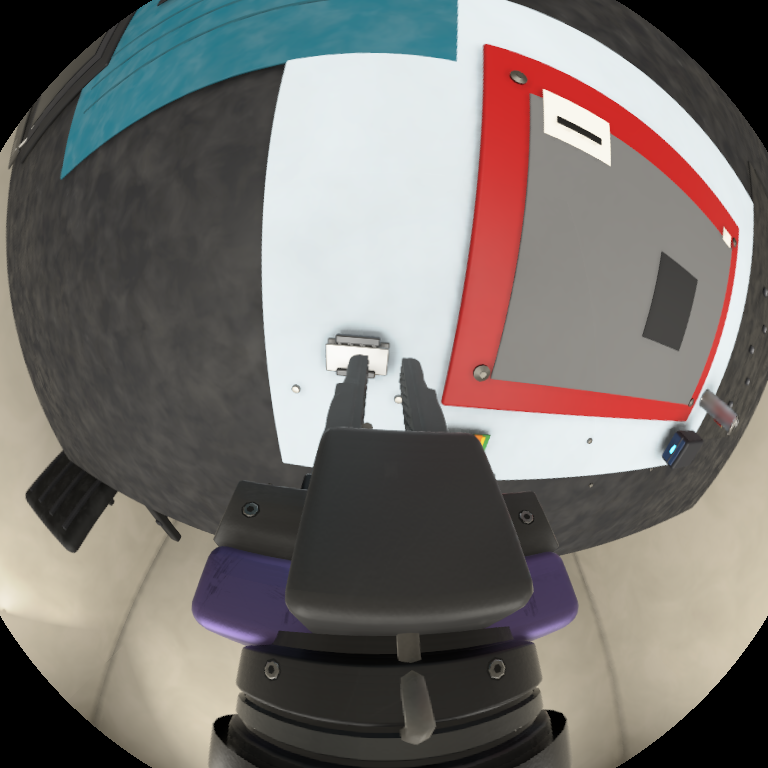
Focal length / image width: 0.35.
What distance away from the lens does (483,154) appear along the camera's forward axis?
0.143 meters

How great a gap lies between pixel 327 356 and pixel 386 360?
1.99 inches

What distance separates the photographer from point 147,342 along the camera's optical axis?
24.2cm

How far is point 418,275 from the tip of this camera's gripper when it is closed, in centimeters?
8.8

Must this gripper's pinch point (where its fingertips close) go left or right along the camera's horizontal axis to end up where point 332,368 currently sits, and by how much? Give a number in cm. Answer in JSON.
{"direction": "left", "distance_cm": 4.5}

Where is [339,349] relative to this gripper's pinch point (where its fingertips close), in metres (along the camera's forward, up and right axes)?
(0.055, 0.019, -0.038)

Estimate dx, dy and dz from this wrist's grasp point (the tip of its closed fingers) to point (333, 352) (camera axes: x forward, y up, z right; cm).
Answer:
(5.6, 1.7, -4.3)

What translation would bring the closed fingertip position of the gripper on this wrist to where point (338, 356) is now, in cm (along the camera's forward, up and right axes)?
(5.8, 1.4, -3.9)

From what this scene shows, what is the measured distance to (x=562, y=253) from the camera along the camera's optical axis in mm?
173

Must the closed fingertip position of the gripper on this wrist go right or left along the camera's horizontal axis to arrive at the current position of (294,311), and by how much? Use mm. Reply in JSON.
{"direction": "left", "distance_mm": 77}

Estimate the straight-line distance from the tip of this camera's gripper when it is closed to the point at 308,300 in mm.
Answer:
99

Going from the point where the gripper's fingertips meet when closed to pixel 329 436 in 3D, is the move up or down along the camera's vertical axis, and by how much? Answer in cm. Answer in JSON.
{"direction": "down", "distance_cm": 1.9}

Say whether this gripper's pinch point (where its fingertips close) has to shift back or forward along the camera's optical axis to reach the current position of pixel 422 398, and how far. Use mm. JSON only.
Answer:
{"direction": "back", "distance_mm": 46}

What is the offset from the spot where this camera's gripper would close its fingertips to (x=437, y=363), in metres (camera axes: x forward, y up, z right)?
(0.069, 0.009, 0.048)

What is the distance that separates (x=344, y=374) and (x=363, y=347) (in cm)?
2.9

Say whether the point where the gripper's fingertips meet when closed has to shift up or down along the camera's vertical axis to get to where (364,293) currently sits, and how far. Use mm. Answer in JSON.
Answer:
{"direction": "up", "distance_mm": 64}

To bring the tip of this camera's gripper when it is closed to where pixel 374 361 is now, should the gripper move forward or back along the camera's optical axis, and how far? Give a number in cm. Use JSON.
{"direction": "forward", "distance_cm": 5.9}

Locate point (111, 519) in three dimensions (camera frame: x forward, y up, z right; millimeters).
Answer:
(907, -846, -1701)

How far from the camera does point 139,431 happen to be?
31.8cm

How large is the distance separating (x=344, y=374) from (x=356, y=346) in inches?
1.04
